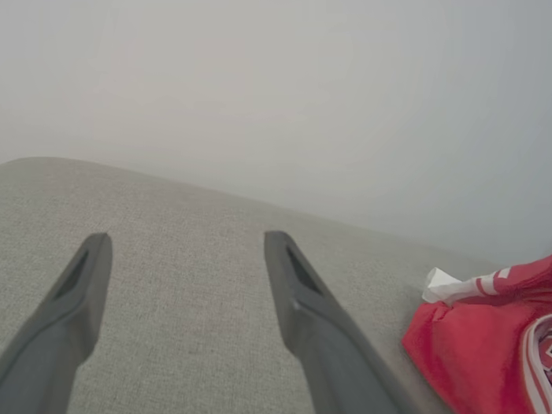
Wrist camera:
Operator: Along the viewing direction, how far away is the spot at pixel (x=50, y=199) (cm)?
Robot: 40.5
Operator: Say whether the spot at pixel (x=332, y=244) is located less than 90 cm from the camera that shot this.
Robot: yes
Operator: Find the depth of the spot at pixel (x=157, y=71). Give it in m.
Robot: 0.607
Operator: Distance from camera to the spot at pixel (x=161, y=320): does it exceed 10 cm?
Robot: yes
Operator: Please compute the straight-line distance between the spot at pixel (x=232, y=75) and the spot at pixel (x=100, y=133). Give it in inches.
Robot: 10.4
